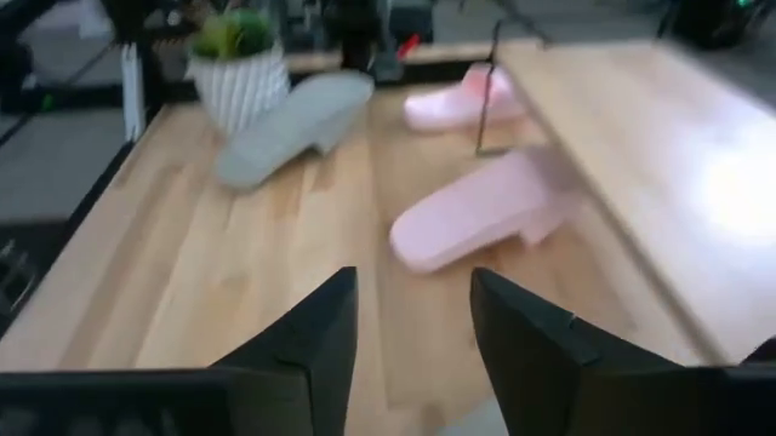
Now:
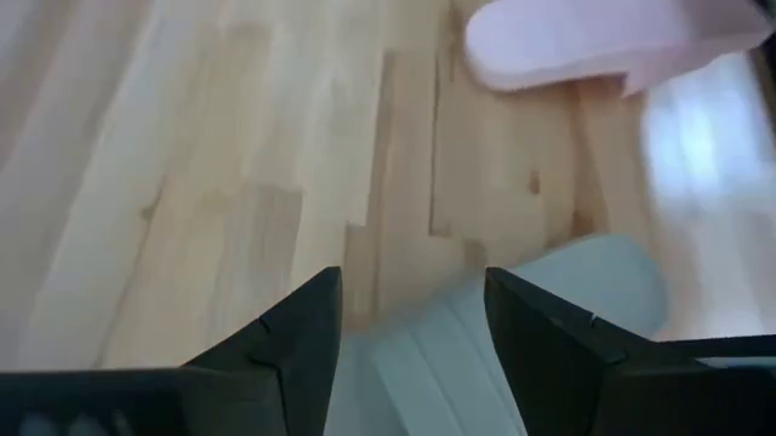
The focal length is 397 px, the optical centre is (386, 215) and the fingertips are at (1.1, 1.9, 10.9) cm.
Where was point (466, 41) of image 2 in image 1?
[391, 244]
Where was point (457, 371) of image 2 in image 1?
out of view
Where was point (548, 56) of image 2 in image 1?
[451, 237]
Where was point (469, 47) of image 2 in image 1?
[394, 248]
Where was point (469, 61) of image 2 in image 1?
[398, 257]
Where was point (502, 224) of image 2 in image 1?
[451, 382]
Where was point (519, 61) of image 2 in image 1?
[430, 247]
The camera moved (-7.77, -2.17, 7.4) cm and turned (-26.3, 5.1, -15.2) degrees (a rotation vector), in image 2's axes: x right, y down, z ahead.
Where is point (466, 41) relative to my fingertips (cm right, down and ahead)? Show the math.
Match in image 1: (391, 244)
Lens distortion: small
Corrected for the turn = (391, 244) rotated by (26.3, -5.1, 15.2) degrees = (372, 51)
Disparity in x = 372 − 466 = -94 px
Pixels from centre = 372 − 386 = -14 px
Depth = (focal length × move right − pixels from centre × move ahead) ÷ disparity = (397 × (-7.77) − (-14) × 7.4) ÷ (-94) = (-3084.69 − (-103.6)) ÷ (-94) = -2981.09 ÷ (-94) = 31.7 cm
Right of the camera = (x − centre x) × depth ÷ focal length = (466 − 386) × 31.7 ÷ 397 = 6.4 cm
Down from the camera = (y − centre y) × depth ÷ focal length = (41 − 215) × 31.7 ÷ 397 = -13.9 cm
Offset = (right, down, depth) − fingertips = (6.4, -13.9, 31.7) − (1.1, 1.9, 10.9) = (5.3, -15.8, 20.8) cm
Between the fingers? no
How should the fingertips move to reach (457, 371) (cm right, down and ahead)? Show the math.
Match in image 1: out of view, so can't triangulate
Depth ≈ 22.1 cm
Right of the camera = (x − centre x) × depth ÷ focal length = (457 − 386) × 22.1 ÷ 397 = 4.0 cm
Down from the camera = (y − centre y) × depth ÷ focal length = (371 − 215) × 22.1 ÷ 397 = 8.7 cm
Offset = (right, down, depth) − fingertips = (4.0, 8.7, 22.1) − (1.1, 1.9, 10.9) = (2.9, 6.8, 11.2) cm
Between the fingers? no
